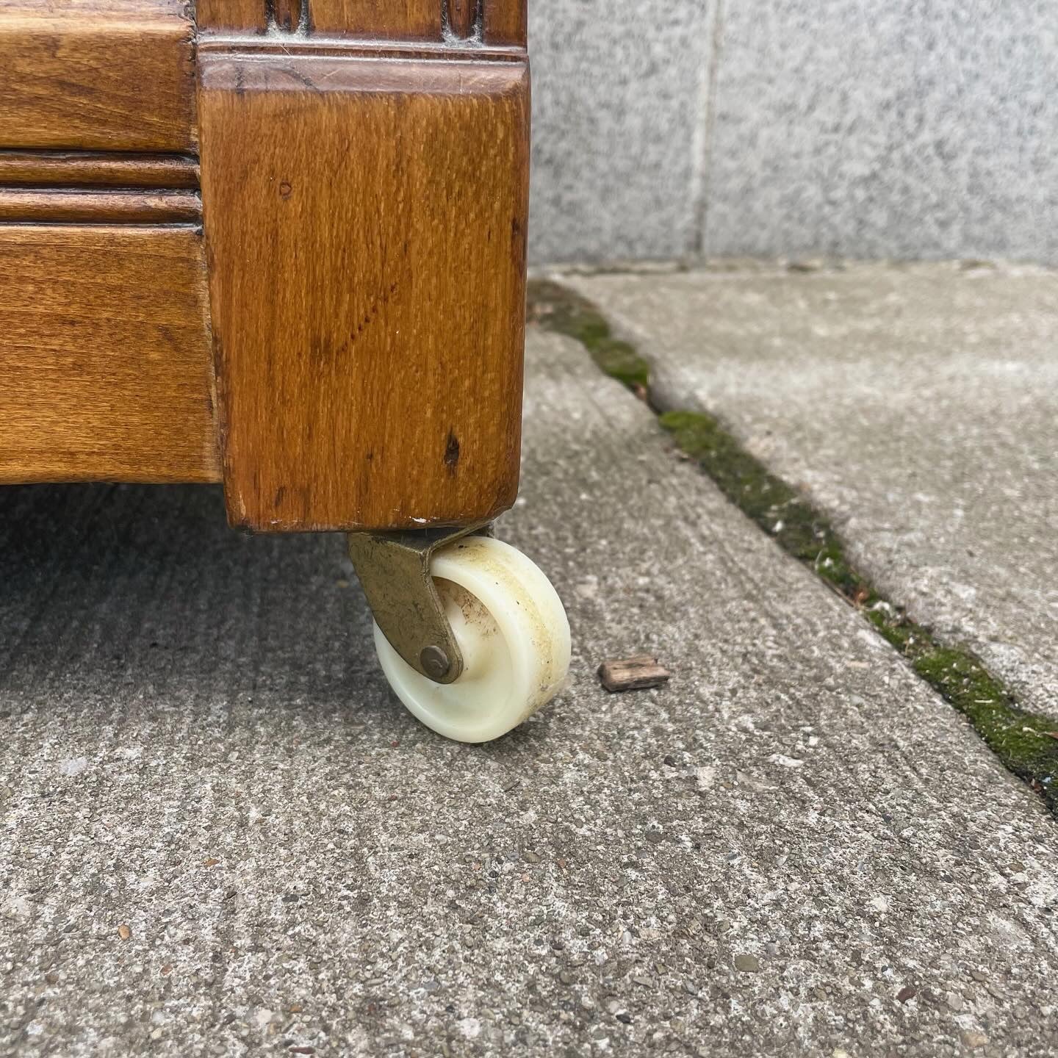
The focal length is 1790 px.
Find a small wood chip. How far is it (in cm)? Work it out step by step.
Pixel: (632, 673)
Opposite edges: (599, 675), (668, 672)
Size in pixels = sqrt((668 - 599)^2 + (675 - 672)^2) = 69 px
Real size: about 1.5 cm
Distance = focal length * real size / size in pixels = 1790 * 1.5 / 69 = 38.9 cm
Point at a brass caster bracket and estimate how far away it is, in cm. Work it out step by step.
Pixel: (411, 596)
Opposite edges: (389, 533), (438, 682)
Size in pixels = sqrt((438 - 389)^2 + (682 - 533)^2) = 157 px
Real size: about 3.0 cm
Distance = focal length * real size / size in pixels = 1790 * 3.0 / 157 = 34.2 cm
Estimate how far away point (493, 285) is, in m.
0.314
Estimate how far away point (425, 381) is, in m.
0.317
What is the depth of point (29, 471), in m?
0.324
